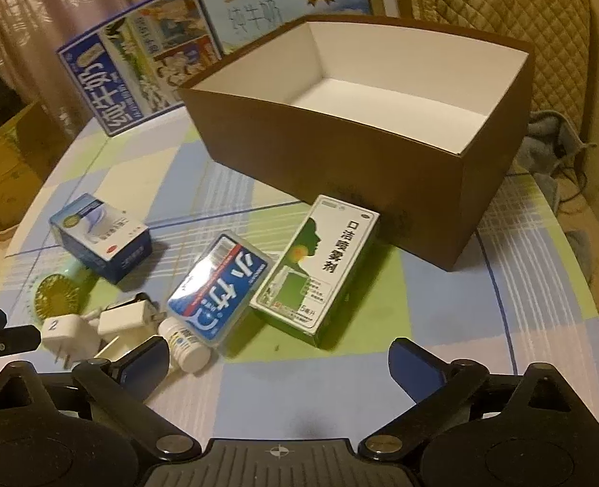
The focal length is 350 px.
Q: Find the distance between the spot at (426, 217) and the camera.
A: approx. 24.9 cm
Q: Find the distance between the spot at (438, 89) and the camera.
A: approx. 41.5 cm
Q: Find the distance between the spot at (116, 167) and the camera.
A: approx. 53.9 cm
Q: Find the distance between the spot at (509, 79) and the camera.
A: approx. 32.7 cm
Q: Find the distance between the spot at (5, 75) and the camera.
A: approx. 131.5 cm
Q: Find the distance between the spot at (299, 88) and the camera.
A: approx. 51.9 cm
